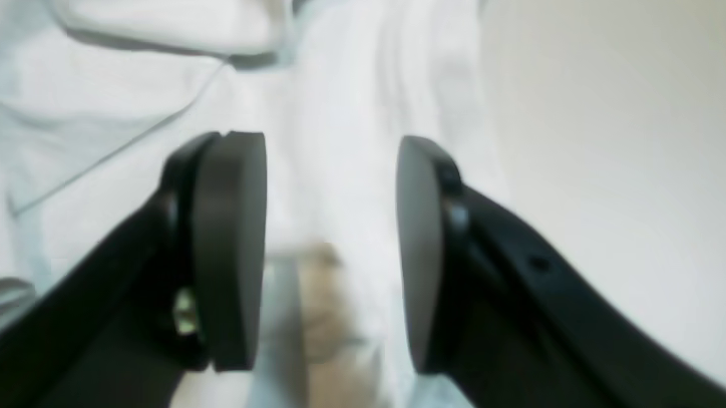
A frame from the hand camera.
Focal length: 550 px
For the point at (x=386, y=361) versus the T-shirt at (x=84, y=58), closer to the camera is the point at (x=386, y=361).
The point at (x=687, y=244) and the point at (x=107, y=367) differ in depth, and the closer of them is the point at (x=107, y=367).
Comparing the point at (x=580, y=402) with the point at (x=20, y=298), the object at greater depth is the point at (x=20, y=298).
The point at (x=687, y=244) and the T-shirt at (x=84, y=58) are 221 mm apart.
The range from the camera to the point at (x=702, y=115) is 191 mm.
The distance from the camera to the point at (x=76, y=202) is 188 mm.
Taking depth into account, the point at (x=20, y=298) and the point at (x=107, y=367) are 134 mm apart.
